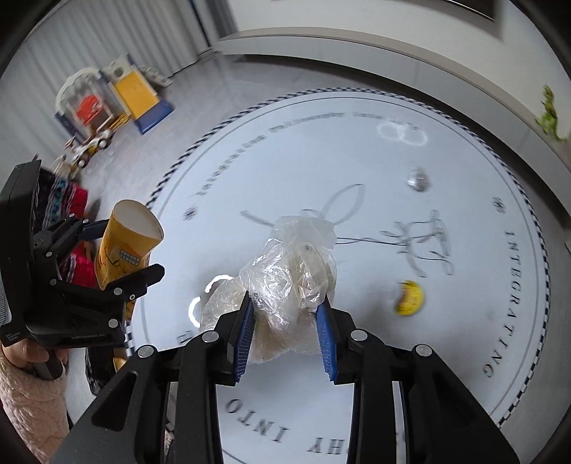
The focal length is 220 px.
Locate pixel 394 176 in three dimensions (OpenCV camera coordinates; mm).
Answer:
(163, -97, 288)

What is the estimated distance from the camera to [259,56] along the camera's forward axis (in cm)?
169.0

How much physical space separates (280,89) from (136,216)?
58.21 inches

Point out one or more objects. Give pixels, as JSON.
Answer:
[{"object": "crumpled clear plastic bag", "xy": [289, 271]}]

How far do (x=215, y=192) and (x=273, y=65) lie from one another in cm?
185.1

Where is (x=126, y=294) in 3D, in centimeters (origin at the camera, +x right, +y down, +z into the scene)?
(-10.2, 3.5, 11.1)

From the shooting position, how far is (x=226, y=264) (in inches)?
10.89

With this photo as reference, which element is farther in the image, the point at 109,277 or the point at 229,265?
the point at 229,265

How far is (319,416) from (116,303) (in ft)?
0.72

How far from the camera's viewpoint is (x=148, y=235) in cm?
12.8

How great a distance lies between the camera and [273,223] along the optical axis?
0.29 metres

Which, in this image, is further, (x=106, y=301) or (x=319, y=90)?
(x=319, y=90)

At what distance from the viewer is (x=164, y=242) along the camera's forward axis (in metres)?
0.31

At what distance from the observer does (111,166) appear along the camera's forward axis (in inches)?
51.45

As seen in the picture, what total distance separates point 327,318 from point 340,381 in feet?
0.10

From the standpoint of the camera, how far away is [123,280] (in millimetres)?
115

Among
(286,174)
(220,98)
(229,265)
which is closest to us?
(229,265)

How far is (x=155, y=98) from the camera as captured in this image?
154.0cm
